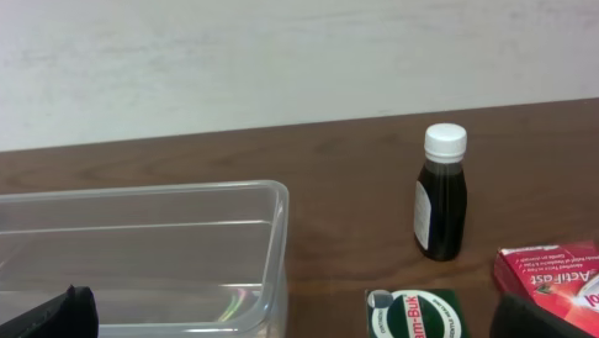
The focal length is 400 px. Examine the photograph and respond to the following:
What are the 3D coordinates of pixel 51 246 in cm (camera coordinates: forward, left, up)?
(32.4, 20.5, -6.4)

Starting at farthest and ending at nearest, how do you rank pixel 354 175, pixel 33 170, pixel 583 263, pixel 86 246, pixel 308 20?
pixel 33 170 → pixel 308 20 → pixel 354 175 → pixel 86 246 → pixel 583 263

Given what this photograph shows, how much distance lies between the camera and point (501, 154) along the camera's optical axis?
481 millimetres

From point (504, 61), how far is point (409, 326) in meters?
0.452

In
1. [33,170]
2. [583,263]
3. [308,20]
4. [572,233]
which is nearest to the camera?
[583,263]

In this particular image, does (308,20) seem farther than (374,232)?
Yes

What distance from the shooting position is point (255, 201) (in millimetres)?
302

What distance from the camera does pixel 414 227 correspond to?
35.4 cm

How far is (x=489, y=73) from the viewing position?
57.1 cm

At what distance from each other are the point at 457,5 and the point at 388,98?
0.148 meters

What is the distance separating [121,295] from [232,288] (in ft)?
0.323

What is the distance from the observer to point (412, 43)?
21.66 inches

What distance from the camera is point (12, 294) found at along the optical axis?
0.344 m

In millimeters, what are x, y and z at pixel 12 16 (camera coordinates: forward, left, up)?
(529, 384, 204)

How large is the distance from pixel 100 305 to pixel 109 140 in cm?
35.3

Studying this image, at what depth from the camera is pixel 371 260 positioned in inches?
13.76

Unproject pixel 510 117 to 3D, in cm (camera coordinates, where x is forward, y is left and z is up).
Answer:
(56.3, -29.6, 7.2)

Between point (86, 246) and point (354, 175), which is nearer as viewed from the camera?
point (86, 246)

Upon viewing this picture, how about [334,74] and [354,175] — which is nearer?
[354,175]

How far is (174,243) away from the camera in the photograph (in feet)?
1.075

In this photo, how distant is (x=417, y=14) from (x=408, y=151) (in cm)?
18.3

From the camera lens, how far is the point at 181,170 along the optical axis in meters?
0.527
